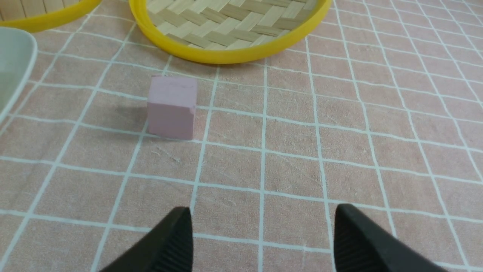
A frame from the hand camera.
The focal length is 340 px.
Operator: how wide the small pink cube at (171, 96) is?
Robot: 3.5 cm.
Operator: What's the distance to the small pink cube at (171, 96) from the camera position?
Robot: 25.2 cm.
Operator: The shallow woven bamboo lid at (212, 25) is how far from the camera?
Robot: 37.2 cm.
